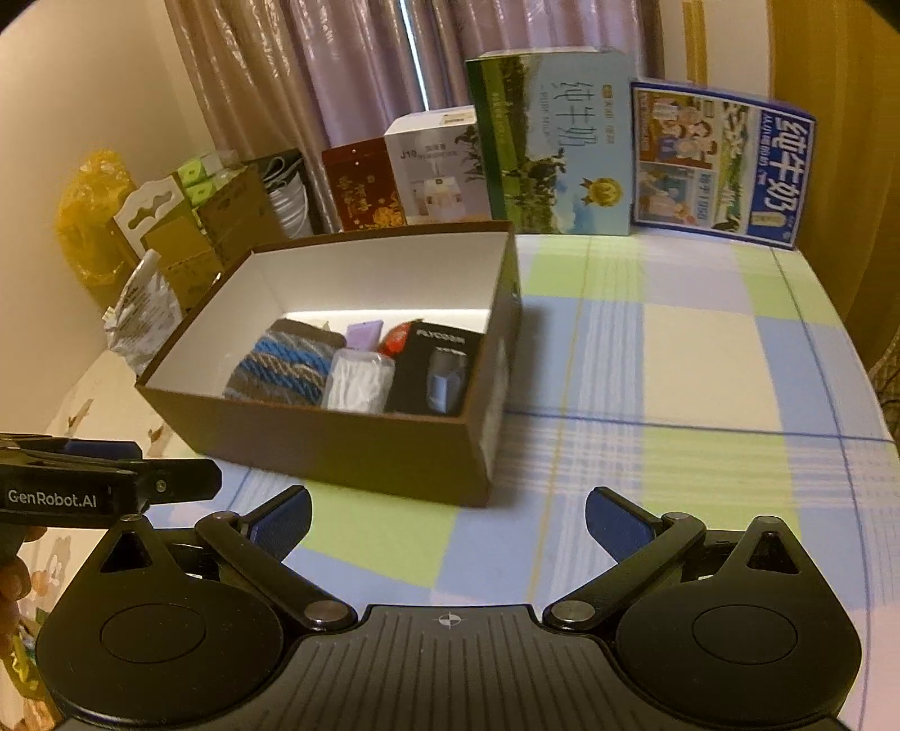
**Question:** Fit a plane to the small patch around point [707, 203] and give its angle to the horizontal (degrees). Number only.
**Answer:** 88

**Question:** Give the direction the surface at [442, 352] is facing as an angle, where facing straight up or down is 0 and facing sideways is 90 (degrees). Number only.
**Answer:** 17

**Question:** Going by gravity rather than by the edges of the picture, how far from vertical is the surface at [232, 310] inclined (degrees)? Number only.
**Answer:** 0

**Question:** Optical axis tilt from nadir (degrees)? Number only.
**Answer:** 46

